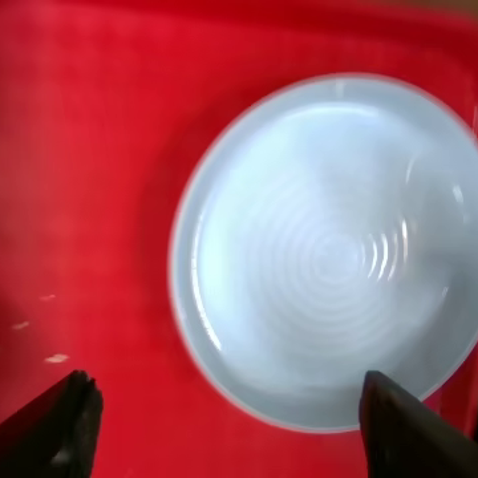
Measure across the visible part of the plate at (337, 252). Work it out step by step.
Real size ≈ 18.6 cm
Opposite edges: (337, 79), (337, 432)
Apparent size = 432 - 79 = 353 px
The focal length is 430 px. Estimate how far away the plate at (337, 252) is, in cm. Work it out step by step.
Distance = focal length × real size / apparent size = 430 × 18.6 / 353 = 22.7 cm
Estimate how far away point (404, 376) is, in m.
0.247
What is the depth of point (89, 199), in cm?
20.9
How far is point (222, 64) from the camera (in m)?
0.213
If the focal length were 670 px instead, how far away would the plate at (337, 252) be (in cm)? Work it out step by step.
Distance = focal length × real size / apparent size = 670 × 18.6 / 353 = 35.3 cm
